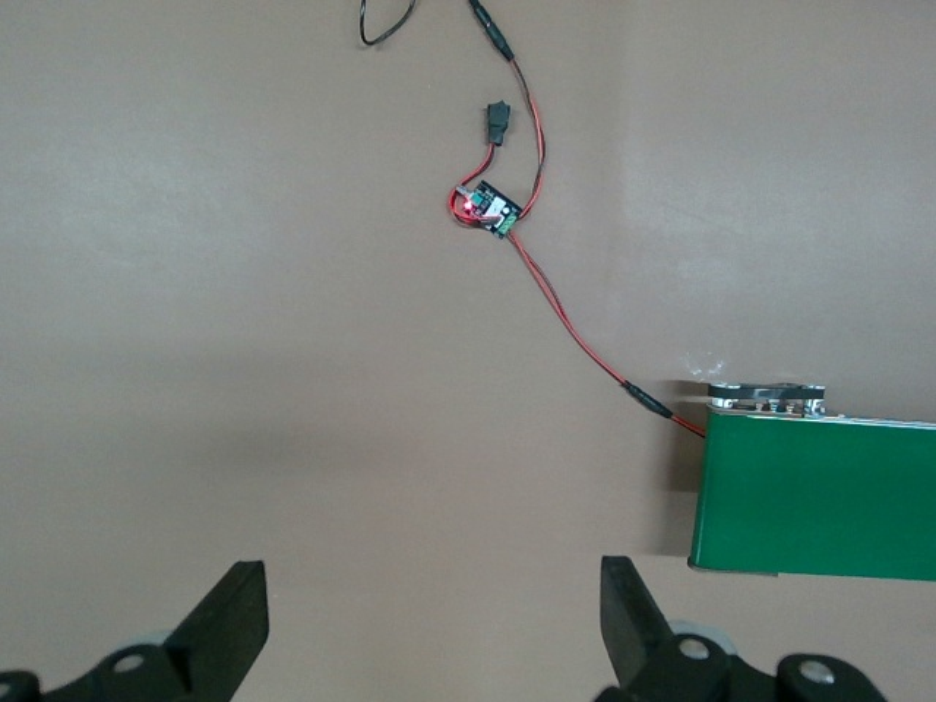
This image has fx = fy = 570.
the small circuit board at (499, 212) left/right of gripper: Right.
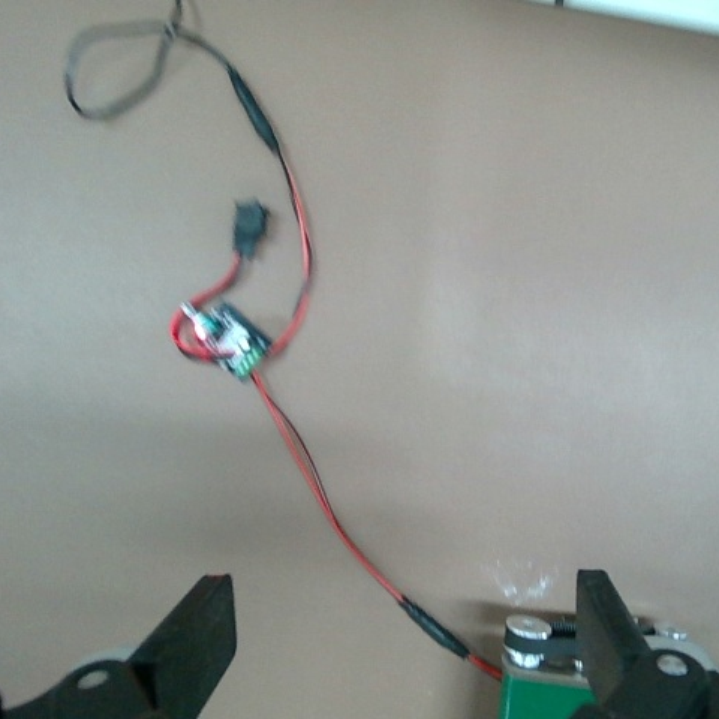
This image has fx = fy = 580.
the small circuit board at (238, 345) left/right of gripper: Left.
